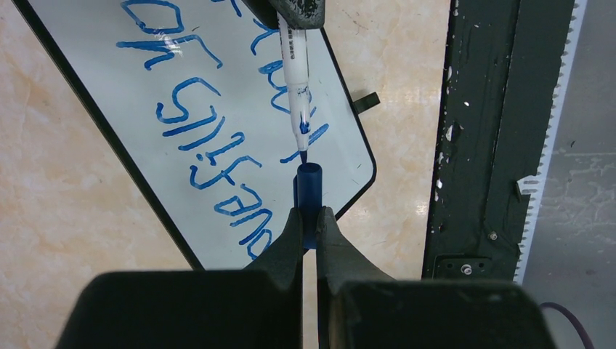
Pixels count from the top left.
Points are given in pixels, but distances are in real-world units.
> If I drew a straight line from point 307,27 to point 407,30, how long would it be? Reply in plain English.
The distance of point 307,27 from point 407,30 is about 250 mm.
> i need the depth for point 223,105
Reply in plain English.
The distance from the camera to point 223,105 is 225 mm.
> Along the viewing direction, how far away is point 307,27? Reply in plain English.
From where the picture was taken, point 307,27 is about 112 mm away.
